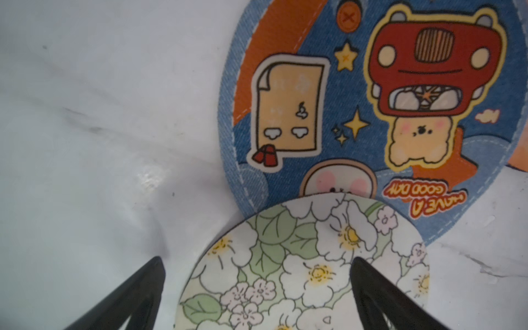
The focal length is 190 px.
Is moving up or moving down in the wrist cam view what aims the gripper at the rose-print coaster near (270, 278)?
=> down
